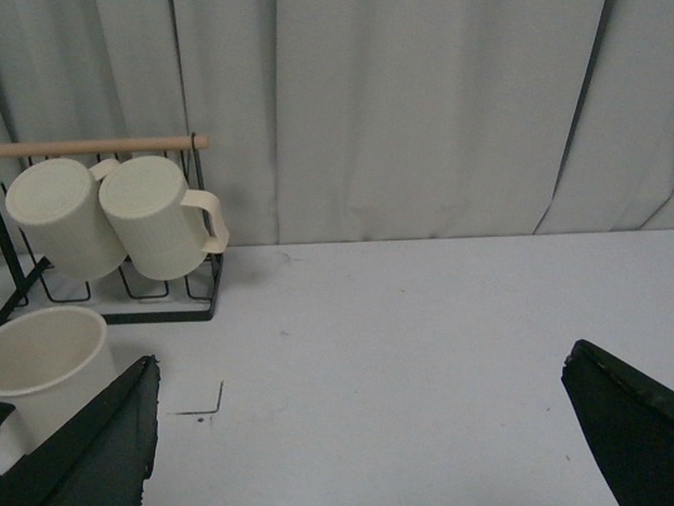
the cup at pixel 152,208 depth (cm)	41.8
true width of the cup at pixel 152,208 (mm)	85
